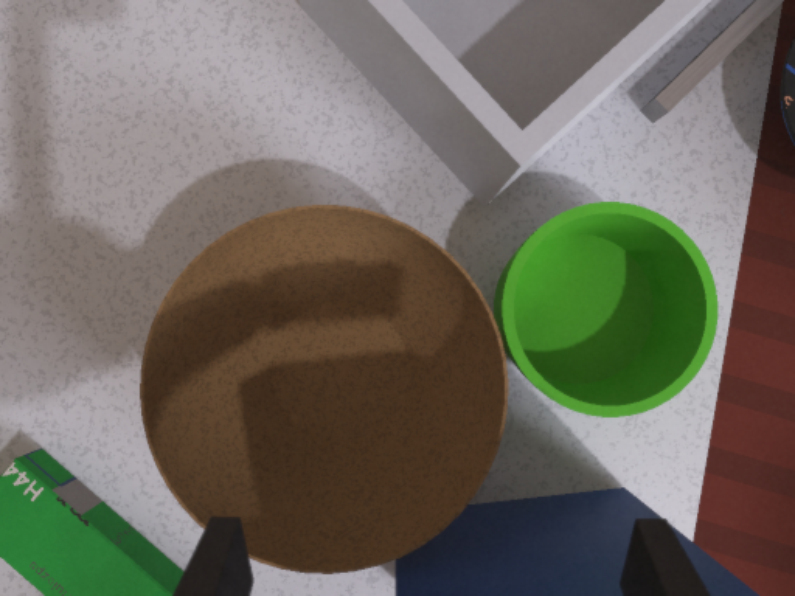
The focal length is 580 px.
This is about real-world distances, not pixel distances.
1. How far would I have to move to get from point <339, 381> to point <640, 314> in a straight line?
132 mm.
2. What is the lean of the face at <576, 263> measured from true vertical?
90°.
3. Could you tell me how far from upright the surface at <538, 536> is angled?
0°.
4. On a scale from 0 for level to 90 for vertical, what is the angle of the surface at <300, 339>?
0°.
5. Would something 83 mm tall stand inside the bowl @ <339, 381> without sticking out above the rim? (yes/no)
No.
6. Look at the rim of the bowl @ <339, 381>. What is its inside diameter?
120 mm.
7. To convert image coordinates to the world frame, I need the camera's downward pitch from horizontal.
89°.
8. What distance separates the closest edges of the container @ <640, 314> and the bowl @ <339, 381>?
9 mm.
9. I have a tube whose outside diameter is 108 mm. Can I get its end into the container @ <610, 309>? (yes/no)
No.
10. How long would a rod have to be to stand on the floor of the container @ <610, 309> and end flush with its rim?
37 mm.
